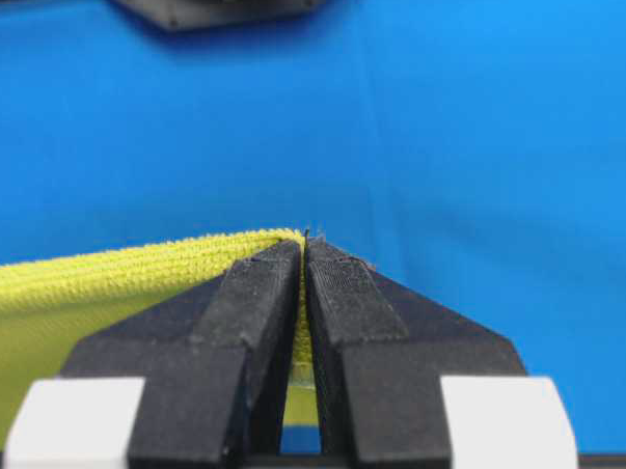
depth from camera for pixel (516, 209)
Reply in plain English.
The z-distance from the camera to pixel (516, 209) is 26.1 cm.
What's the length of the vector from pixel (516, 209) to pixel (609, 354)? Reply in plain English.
The direct distance between pixel (516, 209) and pixel (609, 354) works out to 6.4 cm.
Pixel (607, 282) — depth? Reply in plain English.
The scene depth at pixel (607, 282) is 24.6 cm.
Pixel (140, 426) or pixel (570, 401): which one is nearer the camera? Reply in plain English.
In the comparison between pixel (140, 426) and pixel (570, 401), the closer to the camera is pixel (140, 426).
